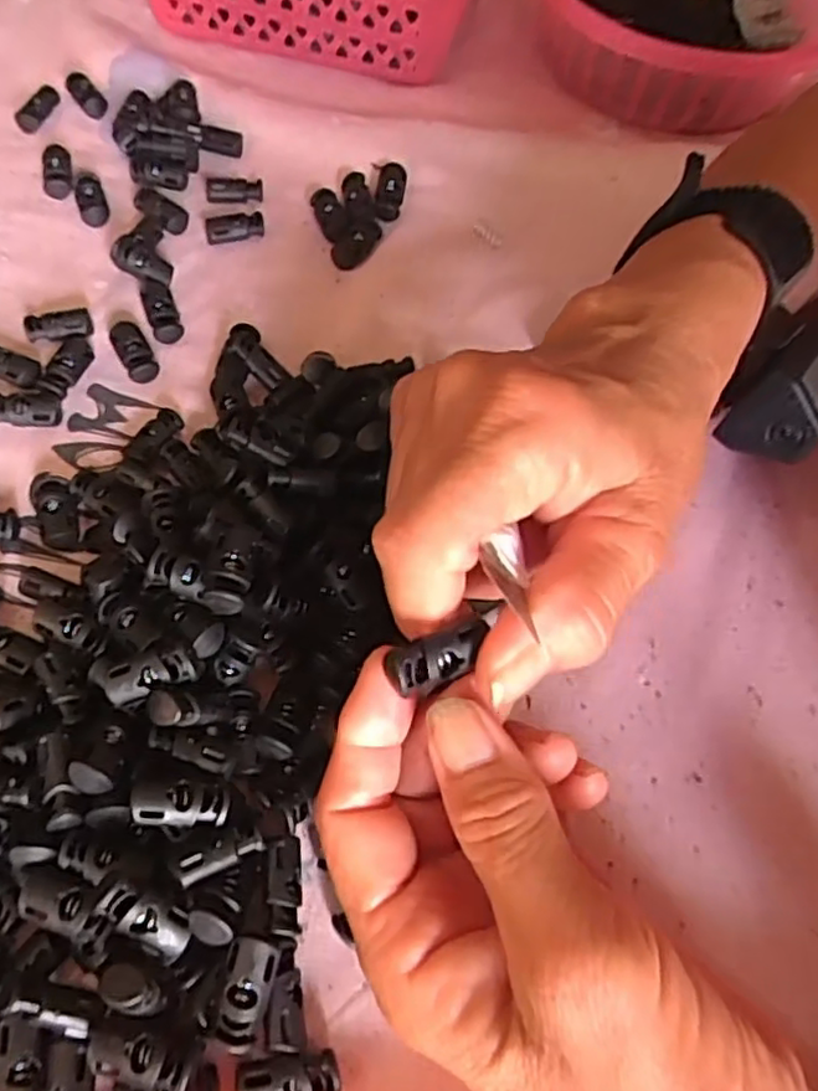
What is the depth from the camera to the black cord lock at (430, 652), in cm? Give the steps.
Edge pixels: (384, 671), (491, 627)
Physical span across the view ≈ 2.9 cm
Span in the image = √((491 - 384)² + (671 - 627)²) = 116 px
Focal length ≈ 760 px
Depth = focal length · physical span / span in the image = 760 · 2.9 / 116 = 19.0 cm
